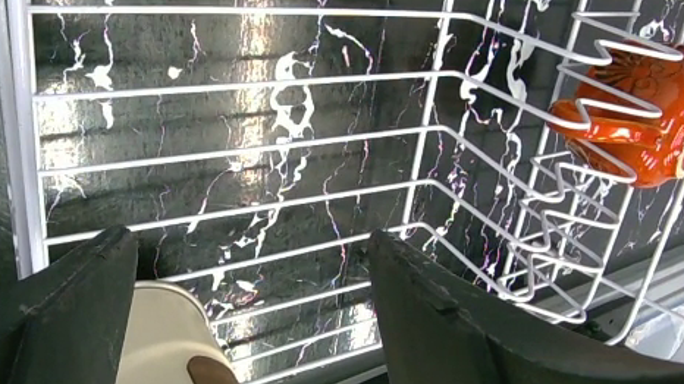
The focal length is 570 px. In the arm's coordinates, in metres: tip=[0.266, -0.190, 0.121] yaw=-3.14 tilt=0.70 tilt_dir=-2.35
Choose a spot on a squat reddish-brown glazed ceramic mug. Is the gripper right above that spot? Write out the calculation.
Squat reddish-brown glazed ceramic mug: pixel (662, 148)
Where the gripper would land: (120, 118)
Gap right in the picture ≈ 0.254 m
Gap up in the picture ≈ -0.027 m
Picture right, in the arm's axes = (cos(yaw), sin(yaw)) = (cos(-3.14), sin(-3.14)) = (-1.000, -0.002)
Picture up, in the arm's axes = (-sin(yaw), cos(yaw)) = (0.002, -1.000)
Move = gap right * picture right + gap up * picture up = 0.254 * (-1.000, -0.002) + (-0.027) * (0.002, -1.000) = (-0.254, 0.026) m
Goal = tip + move = (0.266, -0.190) + (-0.254, 0.026) = (0.012, -0.164) m
Distance to move = sqrt((-0.254)^2 + 0.026^2) = 0.255 m
Lined up (within 0.02 m)? 0.255 >= 0.02, so no
